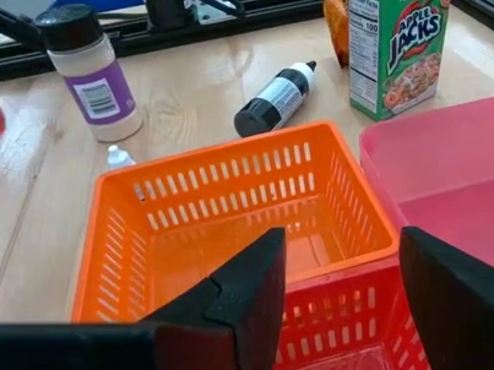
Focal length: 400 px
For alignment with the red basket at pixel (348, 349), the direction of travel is right.
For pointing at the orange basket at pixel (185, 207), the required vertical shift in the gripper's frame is down.
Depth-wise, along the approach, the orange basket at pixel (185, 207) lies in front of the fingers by 148 mm.
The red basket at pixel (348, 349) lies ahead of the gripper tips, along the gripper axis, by 63 mm.
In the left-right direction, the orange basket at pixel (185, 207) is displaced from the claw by 92 mm left.
